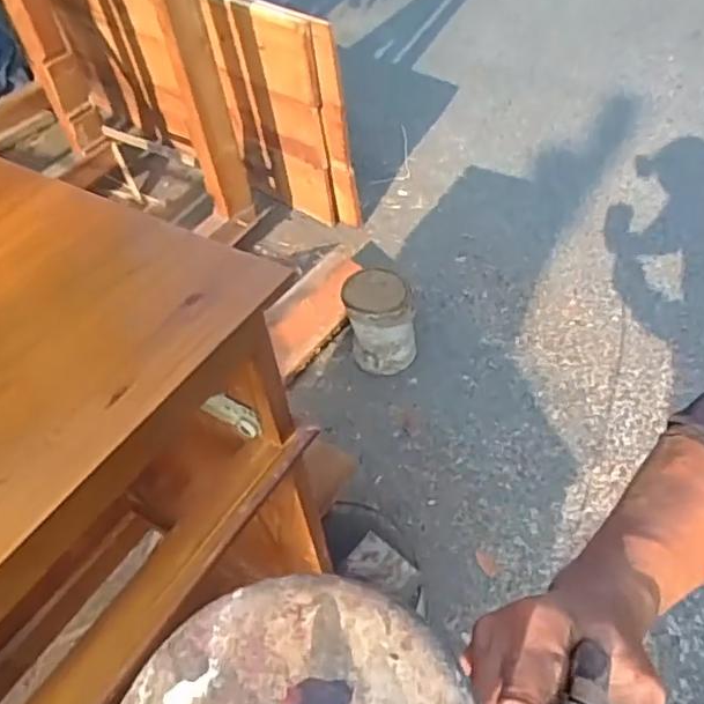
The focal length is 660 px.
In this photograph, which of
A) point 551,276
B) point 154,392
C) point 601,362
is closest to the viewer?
point 154,392

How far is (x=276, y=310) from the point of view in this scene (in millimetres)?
1863

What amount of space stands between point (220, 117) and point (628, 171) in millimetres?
1407

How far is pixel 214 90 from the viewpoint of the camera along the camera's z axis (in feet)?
6.661

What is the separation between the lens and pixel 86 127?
2.595 m

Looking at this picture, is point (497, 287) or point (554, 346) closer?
point (554, 346)

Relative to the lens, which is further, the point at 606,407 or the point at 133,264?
the point at 606,407

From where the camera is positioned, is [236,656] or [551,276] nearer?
[236,656]

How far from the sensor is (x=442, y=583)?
145.1cm

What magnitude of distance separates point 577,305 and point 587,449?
0.507 meters

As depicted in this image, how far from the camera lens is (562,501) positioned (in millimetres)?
1515

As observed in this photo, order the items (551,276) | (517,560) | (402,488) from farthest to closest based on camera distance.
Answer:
1. (551,276)
2. (402,488)
3. (517,560)

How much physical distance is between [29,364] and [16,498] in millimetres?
97

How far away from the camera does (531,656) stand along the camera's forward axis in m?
0.266

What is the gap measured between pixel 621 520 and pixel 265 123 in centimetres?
208.2

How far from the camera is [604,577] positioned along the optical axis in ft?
1.142

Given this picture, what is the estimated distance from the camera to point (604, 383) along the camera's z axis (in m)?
1.737

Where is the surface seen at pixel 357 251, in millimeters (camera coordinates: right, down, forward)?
(21, -329, 2132)

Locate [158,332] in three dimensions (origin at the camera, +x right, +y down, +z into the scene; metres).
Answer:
(-0.119, -0.013, 0.414)

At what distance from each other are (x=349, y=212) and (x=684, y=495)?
6.694ft

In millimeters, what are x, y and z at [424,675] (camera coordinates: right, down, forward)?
(15, 67, 141)

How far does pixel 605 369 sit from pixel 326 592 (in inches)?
69.23

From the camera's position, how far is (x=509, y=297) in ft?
6.551
